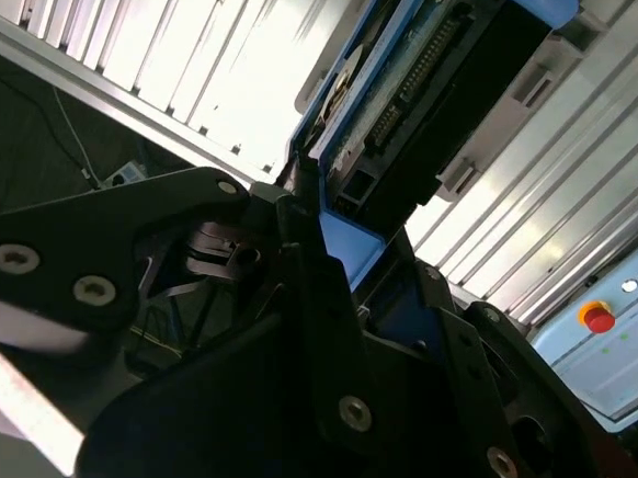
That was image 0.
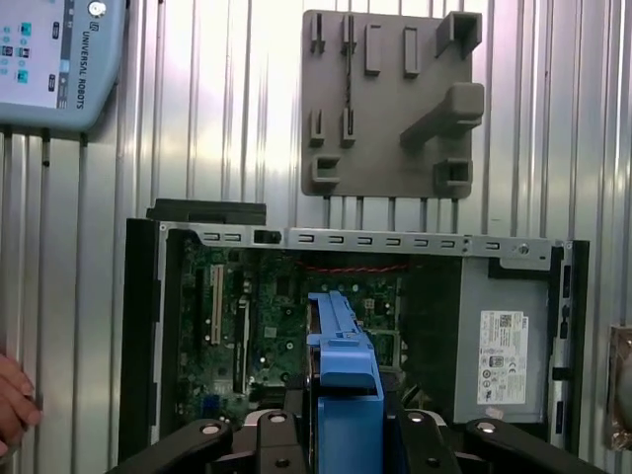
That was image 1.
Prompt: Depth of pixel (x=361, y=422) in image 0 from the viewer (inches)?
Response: Close to 2.5 inches.

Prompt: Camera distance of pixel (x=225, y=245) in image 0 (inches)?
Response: 4.2 inches or so.

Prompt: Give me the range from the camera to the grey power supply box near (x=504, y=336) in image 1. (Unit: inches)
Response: 12.7 inches from the camera.

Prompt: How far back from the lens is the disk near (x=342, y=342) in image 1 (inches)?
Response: About 5.9 inches.

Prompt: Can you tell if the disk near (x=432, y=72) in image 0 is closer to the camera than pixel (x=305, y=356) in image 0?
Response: No.

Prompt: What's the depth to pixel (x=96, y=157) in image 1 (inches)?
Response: The camera is 17.4 inches from pixel (x=96, y=157) in image 1.

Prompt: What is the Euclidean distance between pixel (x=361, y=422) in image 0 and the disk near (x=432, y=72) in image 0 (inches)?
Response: Best guess: 3.5 inches.

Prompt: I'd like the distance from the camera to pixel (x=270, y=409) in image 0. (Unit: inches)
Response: Approximately 2.6 inches.

